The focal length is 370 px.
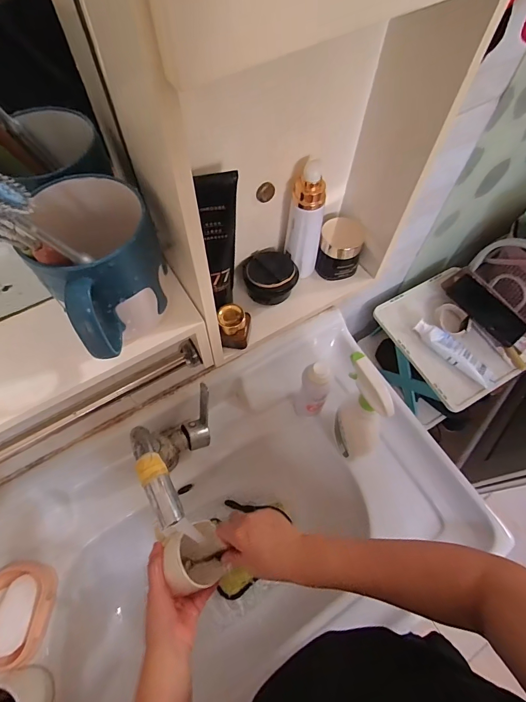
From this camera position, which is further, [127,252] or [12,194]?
[127,252]

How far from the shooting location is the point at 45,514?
0.581 m

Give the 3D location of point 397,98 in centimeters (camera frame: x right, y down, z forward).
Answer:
(11.8, -22.1, 32.1)

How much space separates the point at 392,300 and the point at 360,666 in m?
0.629

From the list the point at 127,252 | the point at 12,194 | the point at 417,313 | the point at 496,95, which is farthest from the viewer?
the point at 417,313

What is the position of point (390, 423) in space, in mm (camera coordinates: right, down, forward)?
(226, 128, 646)

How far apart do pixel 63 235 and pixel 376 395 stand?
1.218 feet

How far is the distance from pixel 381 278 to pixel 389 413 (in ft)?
1.306

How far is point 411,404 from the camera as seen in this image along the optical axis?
80.4cm

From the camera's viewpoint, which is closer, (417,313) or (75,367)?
(75,367)

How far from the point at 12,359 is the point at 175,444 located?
324 millimetres

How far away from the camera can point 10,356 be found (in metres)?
0.306

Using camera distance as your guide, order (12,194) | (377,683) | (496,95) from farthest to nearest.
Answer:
(496,95) → (377,683) → (12,194)

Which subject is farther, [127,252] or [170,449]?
[170,449]

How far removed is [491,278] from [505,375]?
23.7 cm

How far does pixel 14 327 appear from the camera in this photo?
0.318m

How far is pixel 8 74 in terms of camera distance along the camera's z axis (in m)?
0.542

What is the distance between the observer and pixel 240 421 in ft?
2.234

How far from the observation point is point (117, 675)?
0.536m

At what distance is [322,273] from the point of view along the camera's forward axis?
463 mm

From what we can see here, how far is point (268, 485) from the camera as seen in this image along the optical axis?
0.705m

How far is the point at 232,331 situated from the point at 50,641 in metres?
0.556

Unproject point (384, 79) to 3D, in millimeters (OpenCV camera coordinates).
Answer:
(107, -238, 321)
